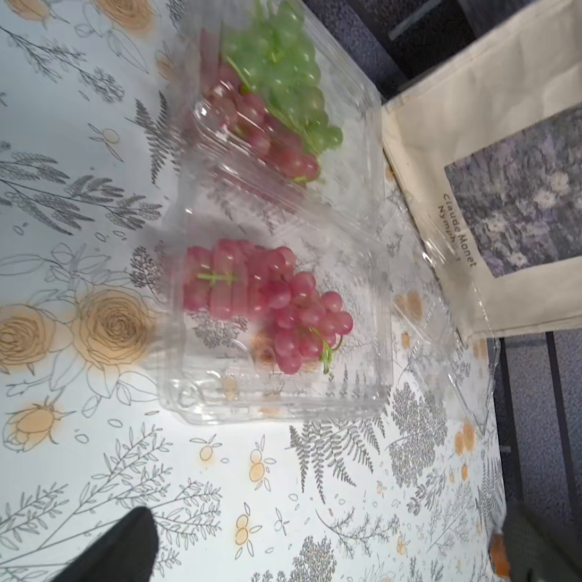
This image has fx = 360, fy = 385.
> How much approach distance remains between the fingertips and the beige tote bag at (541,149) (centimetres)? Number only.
34.2
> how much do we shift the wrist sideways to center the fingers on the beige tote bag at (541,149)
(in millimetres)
right by 224
